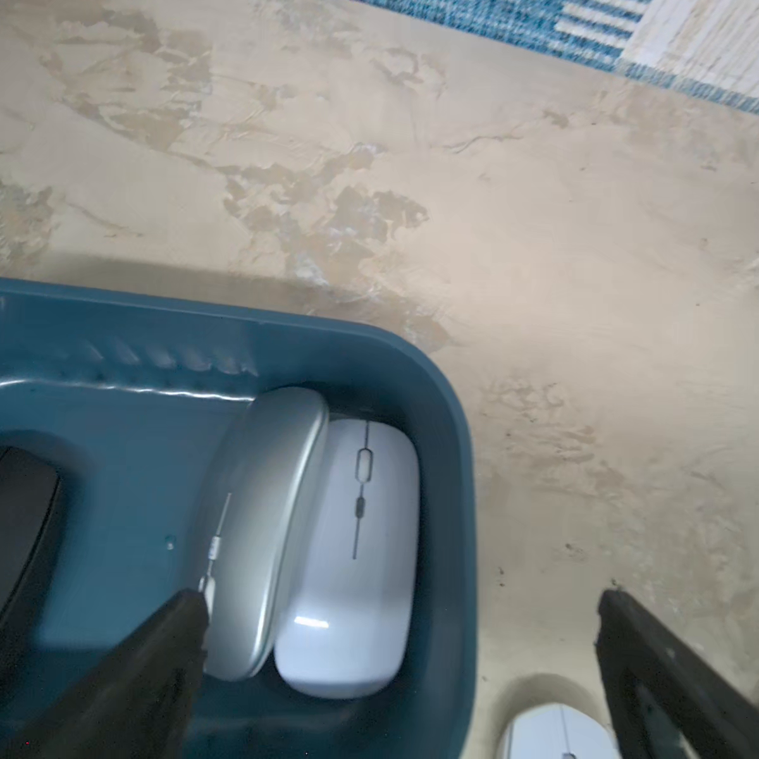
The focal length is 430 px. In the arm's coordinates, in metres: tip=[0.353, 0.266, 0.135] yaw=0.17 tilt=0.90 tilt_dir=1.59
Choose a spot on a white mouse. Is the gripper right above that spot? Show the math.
White mouse: pixel (340, 644)
Spot straight below the gripper: (364, 602)
Error right in the image: about -0.009 m
Error up in the image: about -0.015 m
Image right, in the arm's axes = (cos(yaw), sin(yaw)) = (cos(0.17), sin(0.17)) = (0.986, 0.169)
Image up, in the arm's axes = (-sin(yaw), cos(yaw)) = (-0.169, 0.986)
Move = error right * image right + error up * image up = -0.009 * (0.986, 0.169) + (-0.015) * (-0.169, 0.986) = (-0.006, -0.016) m
Goal = tip + move = (0.353, 0.266) + (-0.006, -0.016) = (0.347, 0.250) m
Distance to move = sqrt((-0.006)^2 + (-0.016)^2) = 0.017 m
Lined up (within 0.02 m)? 0.017 < 0.02, so yes
